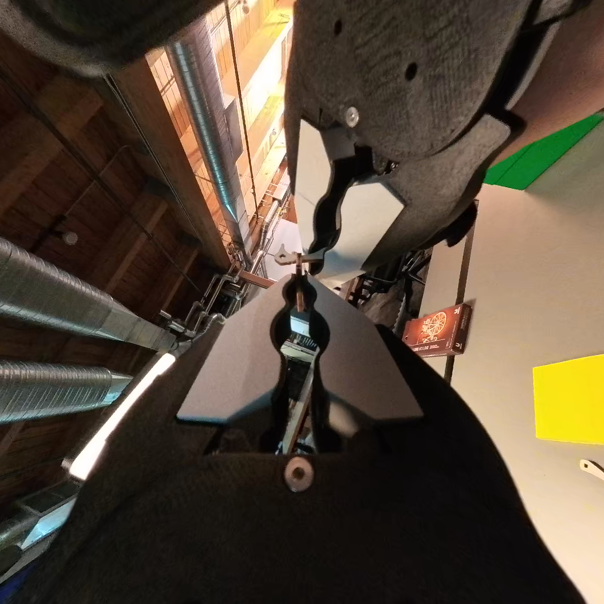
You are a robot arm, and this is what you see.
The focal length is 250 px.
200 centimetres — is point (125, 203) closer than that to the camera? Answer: Nope
